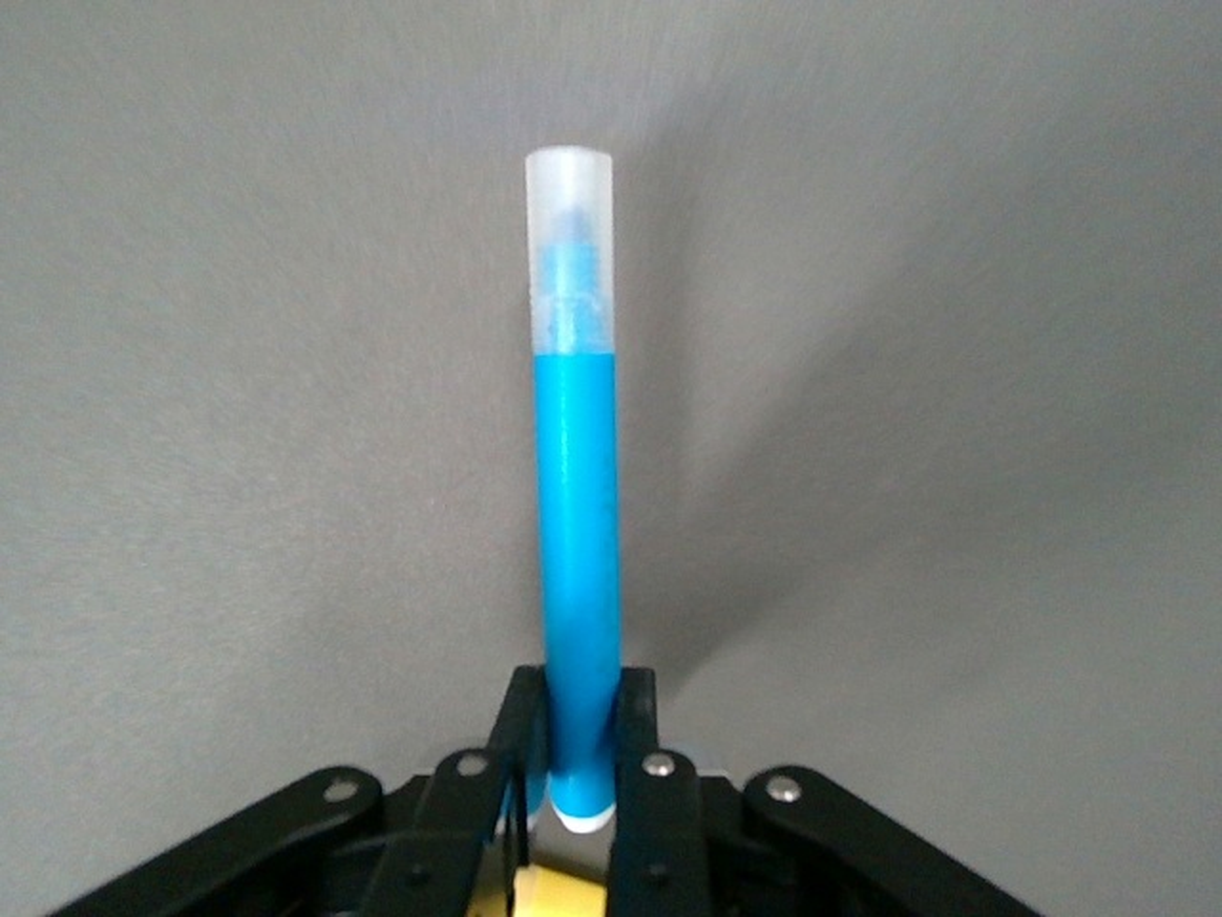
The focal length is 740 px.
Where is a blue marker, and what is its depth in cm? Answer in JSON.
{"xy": [579, 480], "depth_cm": 13.5}
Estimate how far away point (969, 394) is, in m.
0.183
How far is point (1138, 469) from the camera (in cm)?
19.0
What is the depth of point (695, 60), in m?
0.165
